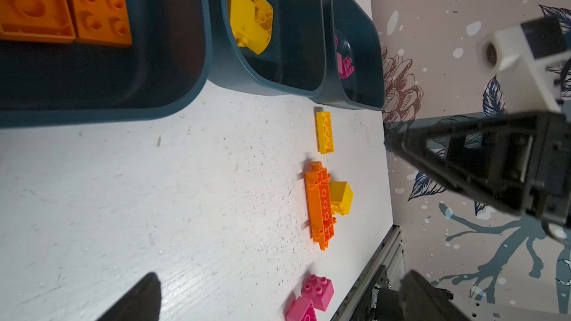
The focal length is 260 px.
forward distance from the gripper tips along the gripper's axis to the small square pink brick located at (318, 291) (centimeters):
15.1
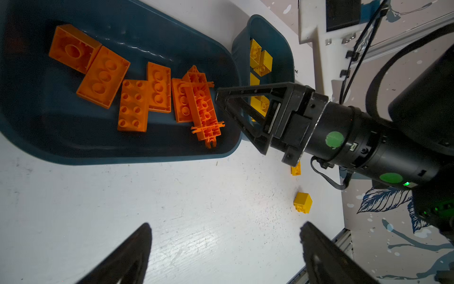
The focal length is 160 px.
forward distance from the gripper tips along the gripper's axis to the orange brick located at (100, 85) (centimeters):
13.1
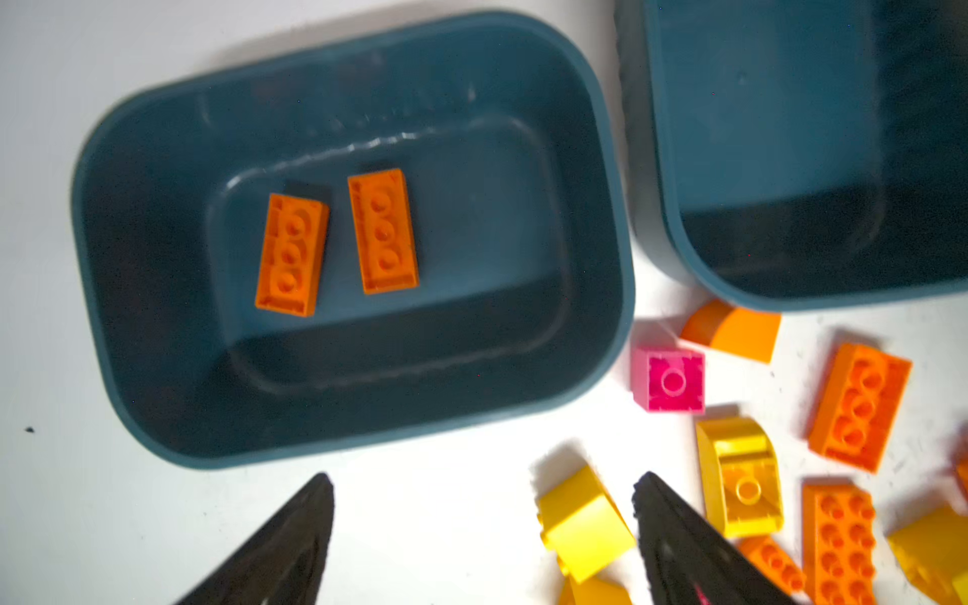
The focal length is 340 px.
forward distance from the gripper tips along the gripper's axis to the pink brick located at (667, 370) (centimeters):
8.9
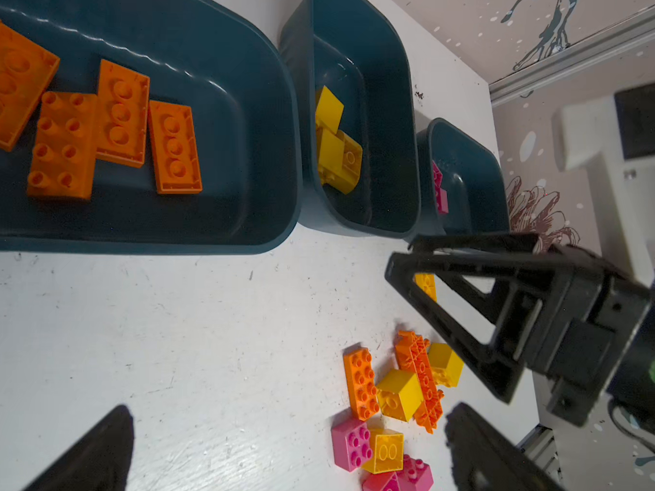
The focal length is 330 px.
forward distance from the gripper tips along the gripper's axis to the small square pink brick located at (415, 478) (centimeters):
13.6
